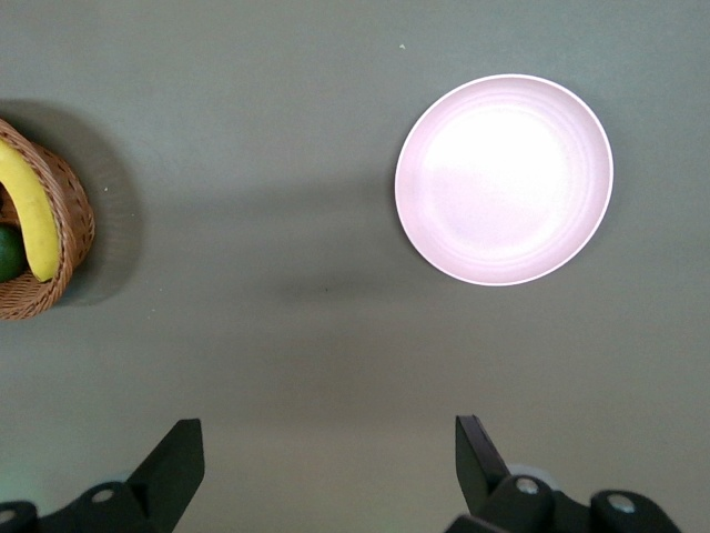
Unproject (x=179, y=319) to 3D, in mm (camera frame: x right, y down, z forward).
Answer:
(-226, 65, 542)

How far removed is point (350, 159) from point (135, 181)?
256 millimetres

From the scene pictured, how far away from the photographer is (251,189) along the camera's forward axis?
0.473m

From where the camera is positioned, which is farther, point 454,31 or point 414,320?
point 414,320

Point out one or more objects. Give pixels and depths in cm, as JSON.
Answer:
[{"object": "basket", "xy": [73, 200], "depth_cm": 48.6}, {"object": "pale pink plate", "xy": [503, 180], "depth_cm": 41.7}, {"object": "yellow banana", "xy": [31, 211], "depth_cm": 47.1}]

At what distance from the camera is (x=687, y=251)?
41.0cm

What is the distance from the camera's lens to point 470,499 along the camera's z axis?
0.424 feet

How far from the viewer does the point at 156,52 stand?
448 mm

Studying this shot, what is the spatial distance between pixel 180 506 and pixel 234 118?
405 mm

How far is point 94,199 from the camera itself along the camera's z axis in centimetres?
51.4

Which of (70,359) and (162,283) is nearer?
(162,283)

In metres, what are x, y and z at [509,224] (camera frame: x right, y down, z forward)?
(0.152, -0.043, 0.428)

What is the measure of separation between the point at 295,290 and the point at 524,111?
30.2 centimetres

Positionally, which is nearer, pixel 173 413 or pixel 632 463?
pixel 632 463

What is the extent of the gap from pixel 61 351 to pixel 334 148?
19.05 inches

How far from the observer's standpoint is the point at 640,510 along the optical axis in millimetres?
91

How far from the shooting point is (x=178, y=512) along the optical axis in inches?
5.12

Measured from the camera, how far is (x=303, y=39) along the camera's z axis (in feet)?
1.370
